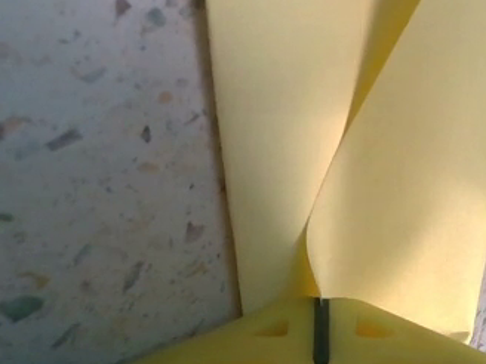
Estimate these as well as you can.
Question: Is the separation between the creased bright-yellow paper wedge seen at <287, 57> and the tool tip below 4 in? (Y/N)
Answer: Y

